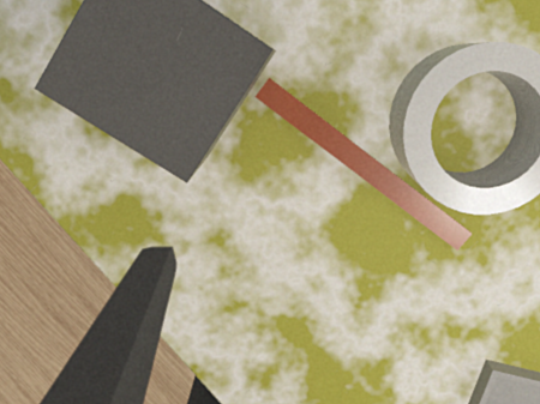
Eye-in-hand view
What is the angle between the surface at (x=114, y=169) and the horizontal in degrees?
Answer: around 0 degrees
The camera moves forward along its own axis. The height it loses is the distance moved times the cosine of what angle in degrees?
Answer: around 16 degrees
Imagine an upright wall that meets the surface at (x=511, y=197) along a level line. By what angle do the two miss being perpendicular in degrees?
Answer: around 0 degrees
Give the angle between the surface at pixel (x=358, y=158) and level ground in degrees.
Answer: around 0 degrees
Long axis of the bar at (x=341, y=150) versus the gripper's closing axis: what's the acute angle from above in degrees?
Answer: around 39 degrees
